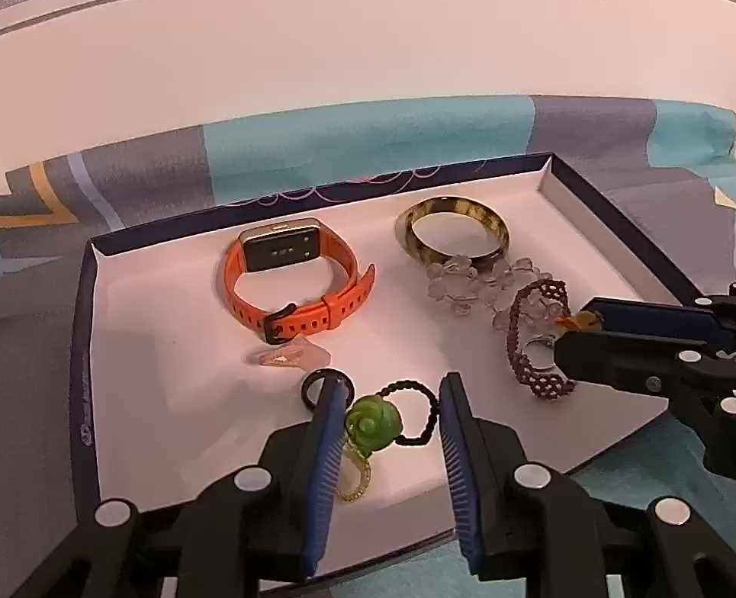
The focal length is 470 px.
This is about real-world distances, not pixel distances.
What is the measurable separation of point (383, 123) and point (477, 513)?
283 mm

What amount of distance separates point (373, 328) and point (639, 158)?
14.59 inches

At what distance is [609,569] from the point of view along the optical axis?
64 millimetres

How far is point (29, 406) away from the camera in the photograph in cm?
17.7

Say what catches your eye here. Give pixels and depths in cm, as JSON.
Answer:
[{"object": "white tray", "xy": [82, 357], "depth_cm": 17.4}, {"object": "green rose charm", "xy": [376, 425], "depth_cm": 12.3}]

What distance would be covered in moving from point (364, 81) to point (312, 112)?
0.141ft

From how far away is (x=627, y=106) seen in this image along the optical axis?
377 mm

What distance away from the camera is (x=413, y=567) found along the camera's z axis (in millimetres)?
150

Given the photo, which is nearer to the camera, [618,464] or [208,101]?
[618,464]

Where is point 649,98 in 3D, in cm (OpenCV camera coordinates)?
(29.4, -20.7, 39.4)

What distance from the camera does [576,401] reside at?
199 mm

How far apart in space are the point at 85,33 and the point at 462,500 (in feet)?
0.987

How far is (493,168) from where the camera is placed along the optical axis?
287 mm

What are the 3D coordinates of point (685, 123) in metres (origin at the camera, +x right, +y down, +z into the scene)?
(0.355, -0.192, 0.410)

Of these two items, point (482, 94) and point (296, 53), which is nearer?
point (296, 53)

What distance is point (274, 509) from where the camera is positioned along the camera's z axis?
0.077m

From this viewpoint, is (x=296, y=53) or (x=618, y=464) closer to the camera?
(x=618, y=464)

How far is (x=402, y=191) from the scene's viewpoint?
0.272 meters
